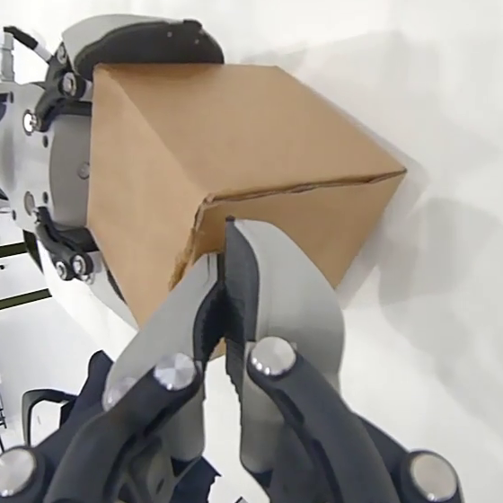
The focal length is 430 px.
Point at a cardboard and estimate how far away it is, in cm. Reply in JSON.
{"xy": [187, 145], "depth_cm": 12.6}
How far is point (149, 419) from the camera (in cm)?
7.6
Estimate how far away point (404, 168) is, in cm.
14.9
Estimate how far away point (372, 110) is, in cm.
16.0
